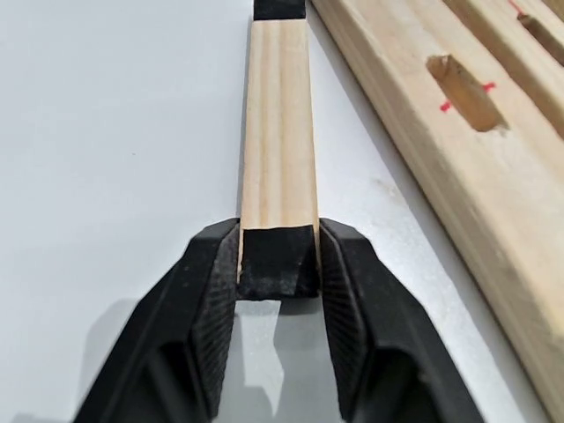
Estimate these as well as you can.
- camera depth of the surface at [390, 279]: 6 cm.
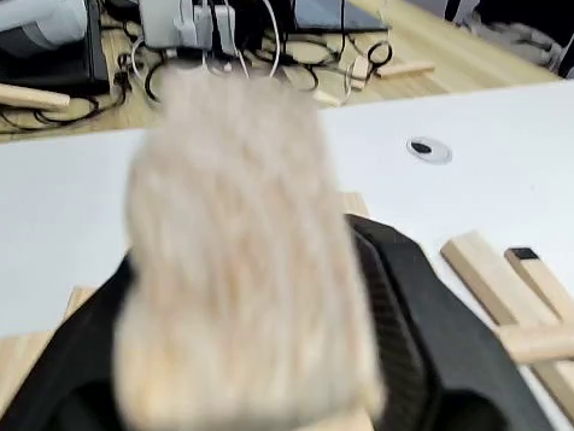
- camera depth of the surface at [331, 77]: 64 cm.
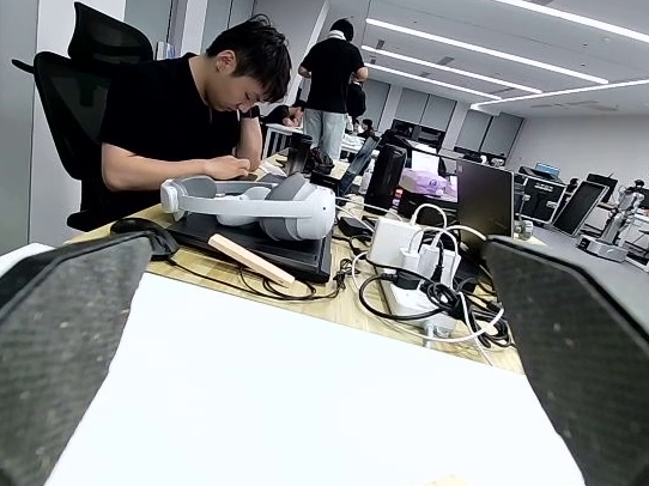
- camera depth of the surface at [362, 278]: 60 cm.
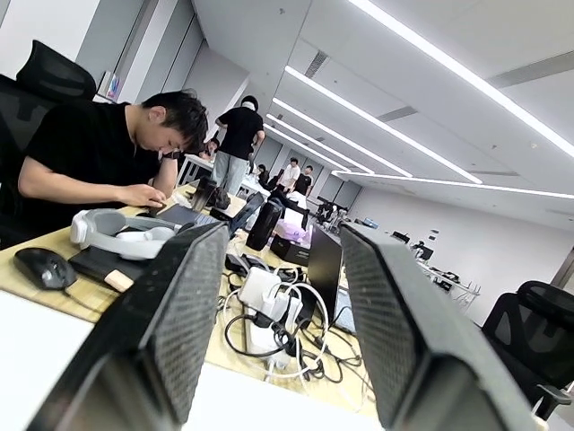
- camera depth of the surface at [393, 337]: 6 cm.
